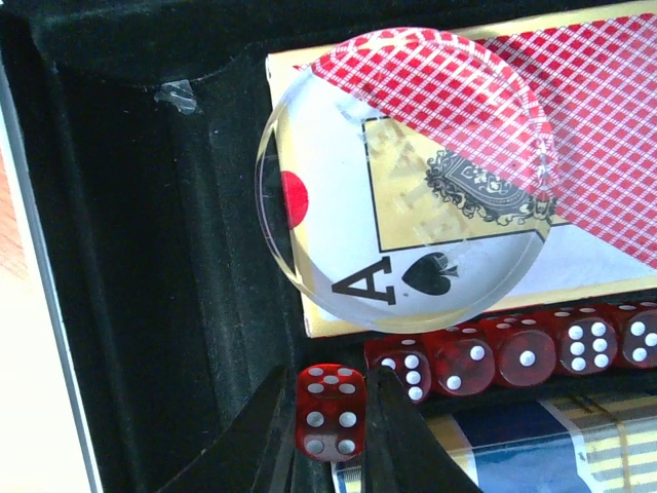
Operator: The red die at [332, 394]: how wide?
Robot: 1.2 cm
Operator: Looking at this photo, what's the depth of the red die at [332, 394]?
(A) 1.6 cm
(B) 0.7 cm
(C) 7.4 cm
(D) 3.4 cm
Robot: C
